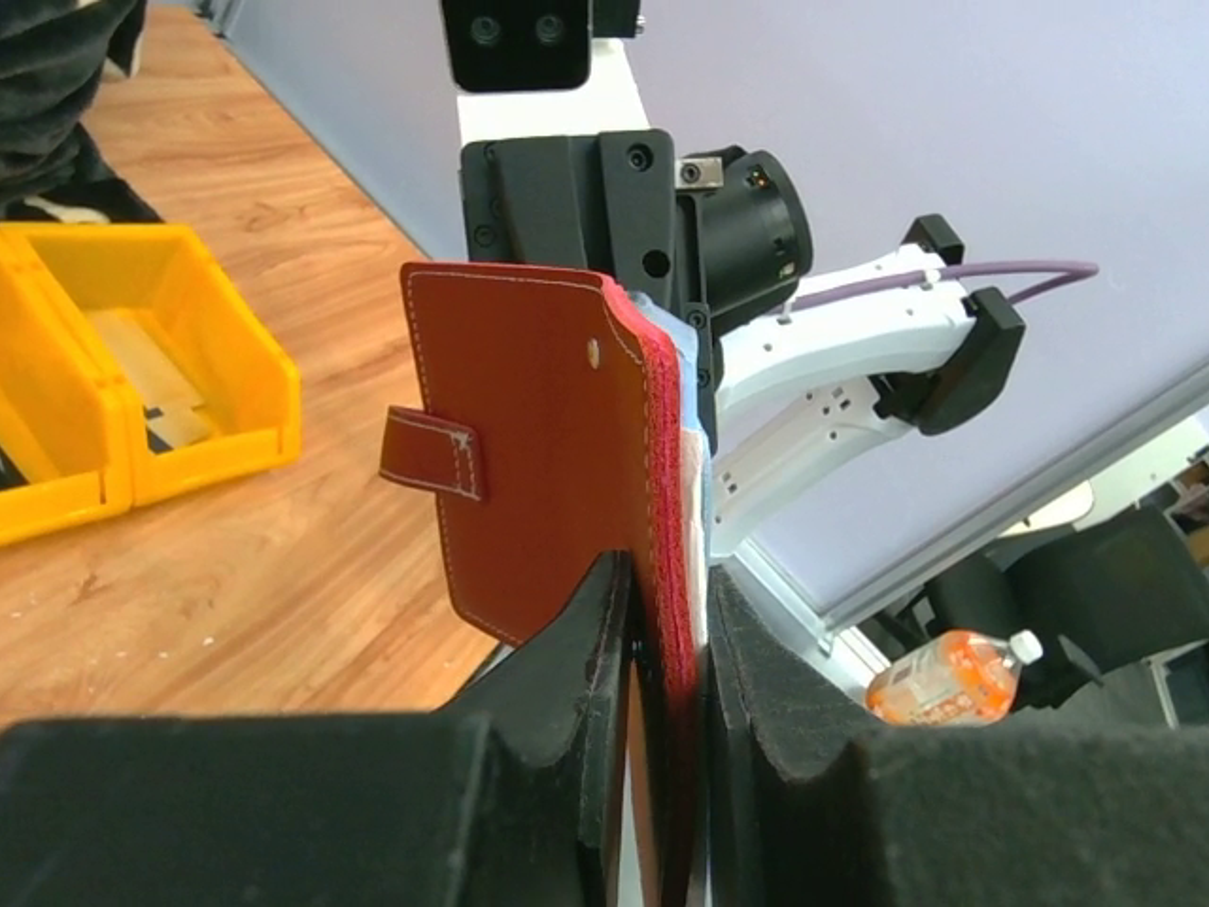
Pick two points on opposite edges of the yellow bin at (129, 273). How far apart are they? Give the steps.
True size ≈ 18.6 cm
Edges: (111, 225), (235, 477)
Apparent size = sqrt((235 - 111)^2 + (477 - 225)^2) = 281 px
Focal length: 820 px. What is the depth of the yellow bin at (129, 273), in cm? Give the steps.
Depth = focal length * true size / apparent size = 820 * 18.6 / 281 = 54.3 cm
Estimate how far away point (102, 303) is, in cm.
56.5
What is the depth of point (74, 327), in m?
0.471
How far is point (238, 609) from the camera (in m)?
0.522
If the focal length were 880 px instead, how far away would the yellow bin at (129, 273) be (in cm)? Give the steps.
Depth = focal length * true size / apparent size = 880 * 18.6 / 281 = 58.2 cm
